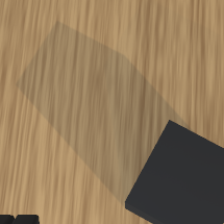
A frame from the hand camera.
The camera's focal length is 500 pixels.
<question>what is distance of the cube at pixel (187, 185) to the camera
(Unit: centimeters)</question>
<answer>Somewhere near 24.4 centimeters.</answer>
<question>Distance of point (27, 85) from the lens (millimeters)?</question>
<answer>Roughly 308 millimeters from the viewpoint.</answer>
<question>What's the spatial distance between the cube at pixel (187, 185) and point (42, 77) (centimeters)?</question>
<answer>The distance is about 11.8 centimeters.</answer>
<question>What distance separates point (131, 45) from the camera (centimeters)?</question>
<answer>Depth: 31.3 centimeters.</answer>
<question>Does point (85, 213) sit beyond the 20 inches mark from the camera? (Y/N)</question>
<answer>N</answer>
